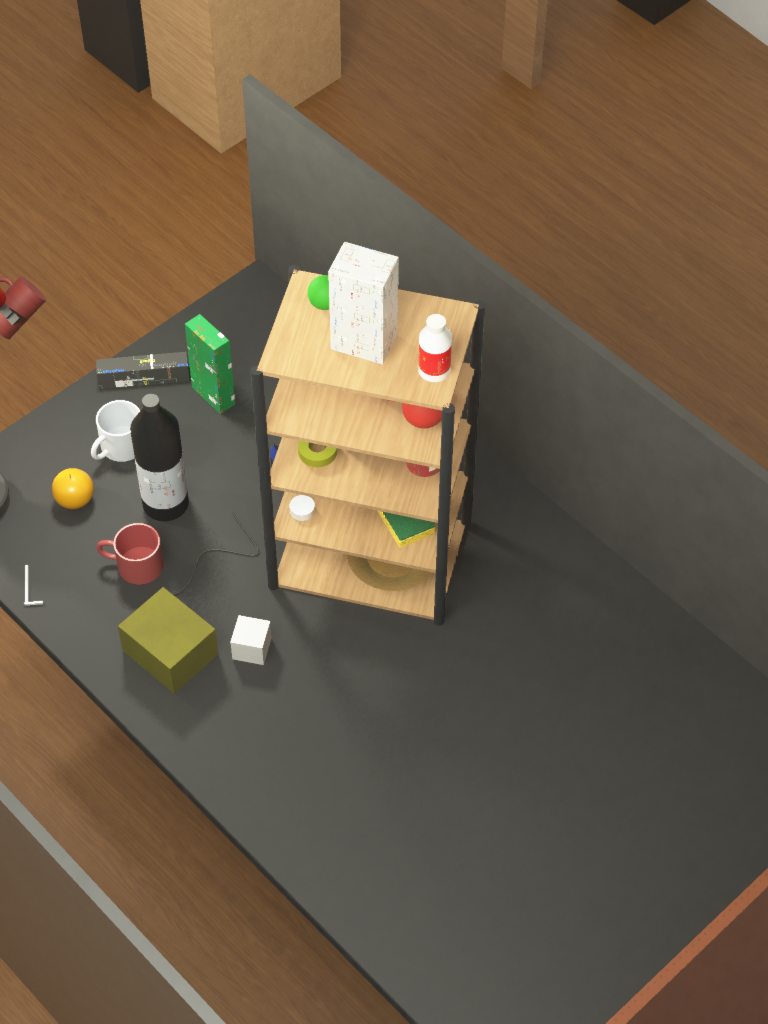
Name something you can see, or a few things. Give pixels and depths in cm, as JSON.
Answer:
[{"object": "ball", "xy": [319, 292], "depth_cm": 324.8}, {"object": "bottle", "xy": [159, 461], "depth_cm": 365.7}]

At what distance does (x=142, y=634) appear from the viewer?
3563 millimetres

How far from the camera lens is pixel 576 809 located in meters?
3.46

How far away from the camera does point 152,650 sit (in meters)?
3.54

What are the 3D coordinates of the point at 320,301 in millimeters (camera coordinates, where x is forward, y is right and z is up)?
(3253, -102, 339)

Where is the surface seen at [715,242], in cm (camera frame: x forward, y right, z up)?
(517.7, 85.0, 69.1)

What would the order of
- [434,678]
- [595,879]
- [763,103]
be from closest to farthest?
1. [595,879]
2. [434,678]
3. [763,103]

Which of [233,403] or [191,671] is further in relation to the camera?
[233,403]

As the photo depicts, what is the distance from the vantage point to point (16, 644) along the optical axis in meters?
4.47

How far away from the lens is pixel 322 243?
394.3cm

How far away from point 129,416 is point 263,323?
0.37m

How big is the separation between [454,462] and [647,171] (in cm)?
208.1

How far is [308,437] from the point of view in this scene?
3333mm

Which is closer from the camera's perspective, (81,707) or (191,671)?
(191,671)

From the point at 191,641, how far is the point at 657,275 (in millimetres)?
2042

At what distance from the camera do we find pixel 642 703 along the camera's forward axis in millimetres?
3583

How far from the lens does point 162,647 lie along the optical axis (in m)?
3.55

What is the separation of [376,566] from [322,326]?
620 millimetres
